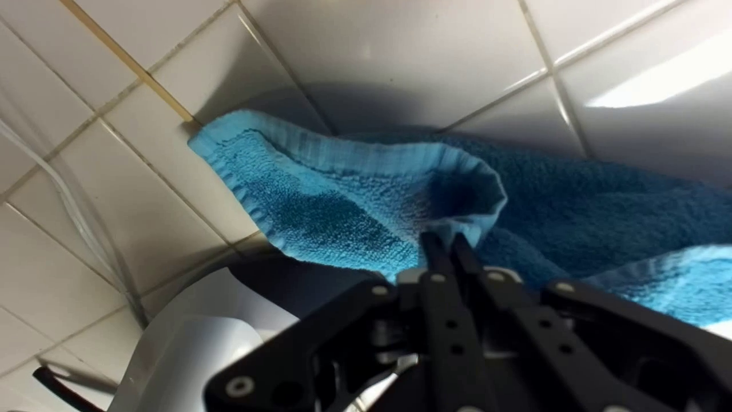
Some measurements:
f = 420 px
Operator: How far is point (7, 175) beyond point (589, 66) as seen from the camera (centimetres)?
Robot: 7.5 centimeters.
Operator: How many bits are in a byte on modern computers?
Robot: Eight bits
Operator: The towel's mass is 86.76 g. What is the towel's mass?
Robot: 86.76 g
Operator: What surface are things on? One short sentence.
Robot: They are on a surface of glossy, light-coloured tiles.
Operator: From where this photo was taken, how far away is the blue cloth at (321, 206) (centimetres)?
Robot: 22.1 centimeters.
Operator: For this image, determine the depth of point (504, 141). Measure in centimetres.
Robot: 22.9 centimeters.
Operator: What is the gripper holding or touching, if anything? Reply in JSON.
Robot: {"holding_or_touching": "blue towel"}
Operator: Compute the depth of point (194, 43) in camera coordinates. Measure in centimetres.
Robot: 21.6 centimeters.
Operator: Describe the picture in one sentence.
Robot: A black robotic gripper is at a blue terry towel on light tiles, with a shiny silver-grey object and a pale cord to the left.
